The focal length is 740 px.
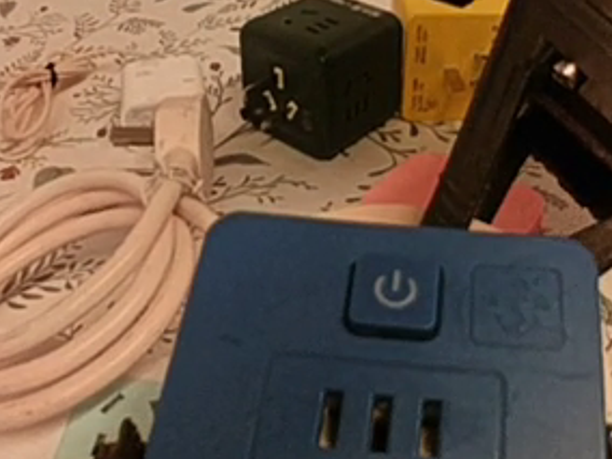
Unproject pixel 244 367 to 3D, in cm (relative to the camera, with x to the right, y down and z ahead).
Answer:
(-0.8, 1.8, 9.4)

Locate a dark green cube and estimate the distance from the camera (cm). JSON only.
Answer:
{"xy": [317, 80], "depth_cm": 30.9}

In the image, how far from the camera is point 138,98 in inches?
13.11

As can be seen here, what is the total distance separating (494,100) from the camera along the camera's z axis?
14.8 cm

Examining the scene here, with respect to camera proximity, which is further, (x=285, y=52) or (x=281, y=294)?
(x=285, y=52)

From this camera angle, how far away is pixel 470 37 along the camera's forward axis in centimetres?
33.0

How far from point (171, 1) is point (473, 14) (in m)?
0.24

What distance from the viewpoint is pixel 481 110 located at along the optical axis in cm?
15.0

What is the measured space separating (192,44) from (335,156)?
0.15 metres

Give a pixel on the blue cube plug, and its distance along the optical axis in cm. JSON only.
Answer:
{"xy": [371, 412], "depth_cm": 9.0}

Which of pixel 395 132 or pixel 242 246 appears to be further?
pixel 395 132

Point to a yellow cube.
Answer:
[447,24]

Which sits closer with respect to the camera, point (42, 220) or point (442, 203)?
point (442, 203)

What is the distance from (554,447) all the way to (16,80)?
1.227 ft

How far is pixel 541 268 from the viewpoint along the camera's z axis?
9.8cm

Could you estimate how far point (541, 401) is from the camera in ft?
0.29

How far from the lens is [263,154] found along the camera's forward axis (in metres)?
0.34

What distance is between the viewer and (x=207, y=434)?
89 mm

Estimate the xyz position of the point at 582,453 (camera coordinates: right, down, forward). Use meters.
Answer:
(0.033, 0.029, 0.084)

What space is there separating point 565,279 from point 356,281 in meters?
0.03
